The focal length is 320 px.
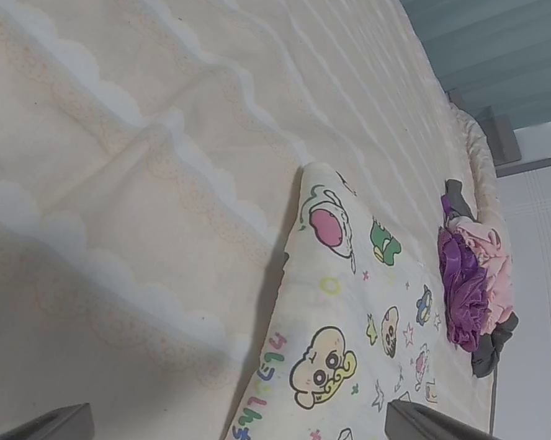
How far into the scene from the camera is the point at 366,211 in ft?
0.804

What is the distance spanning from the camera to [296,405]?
143 millimetres

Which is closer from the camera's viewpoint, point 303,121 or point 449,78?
point 303,121

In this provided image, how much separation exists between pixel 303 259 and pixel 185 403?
0.097 meters

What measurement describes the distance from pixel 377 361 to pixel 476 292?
455 mm

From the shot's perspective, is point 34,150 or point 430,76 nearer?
point 34,150

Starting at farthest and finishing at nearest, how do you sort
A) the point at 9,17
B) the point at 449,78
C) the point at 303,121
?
1. the point at 449,78
2. the point at 303,121
3. the point at 9,17

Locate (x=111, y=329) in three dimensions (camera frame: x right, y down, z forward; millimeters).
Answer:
(-66, 44, 115)

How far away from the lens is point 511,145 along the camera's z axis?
1530 millimetres

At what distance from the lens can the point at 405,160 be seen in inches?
19.37

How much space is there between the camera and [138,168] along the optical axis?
0.462ft

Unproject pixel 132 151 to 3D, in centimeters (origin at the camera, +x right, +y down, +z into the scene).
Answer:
(-6.6, -3.3, 14.1)

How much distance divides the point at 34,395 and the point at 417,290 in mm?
296

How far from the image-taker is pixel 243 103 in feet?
0.701

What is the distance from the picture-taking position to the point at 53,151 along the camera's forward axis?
11.2 cm

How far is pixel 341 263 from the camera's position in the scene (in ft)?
0.616

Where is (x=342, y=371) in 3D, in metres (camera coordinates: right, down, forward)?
(0.038, 0.082, 0.164)

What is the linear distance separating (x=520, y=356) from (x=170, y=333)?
1.385 metres

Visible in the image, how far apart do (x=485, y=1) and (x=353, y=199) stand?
1530mm

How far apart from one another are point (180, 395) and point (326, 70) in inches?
13.27

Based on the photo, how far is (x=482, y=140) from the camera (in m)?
1.248

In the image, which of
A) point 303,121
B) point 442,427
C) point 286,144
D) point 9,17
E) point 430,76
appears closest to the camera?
point 442,427

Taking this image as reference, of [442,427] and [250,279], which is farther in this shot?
[250,279]
